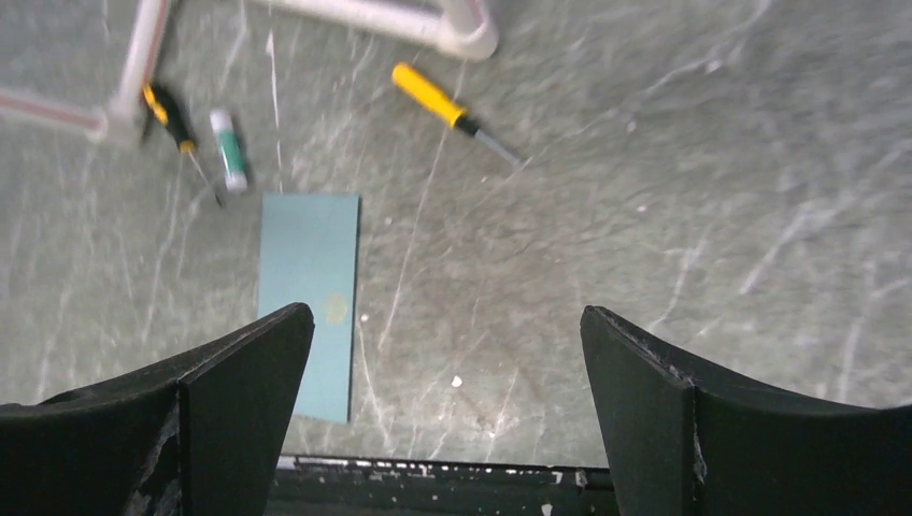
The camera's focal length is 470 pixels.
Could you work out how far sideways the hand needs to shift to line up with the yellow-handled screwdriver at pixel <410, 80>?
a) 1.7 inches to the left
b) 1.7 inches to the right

a

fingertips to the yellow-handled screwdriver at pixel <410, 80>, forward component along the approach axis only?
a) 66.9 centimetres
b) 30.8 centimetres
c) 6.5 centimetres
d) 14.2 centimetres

b

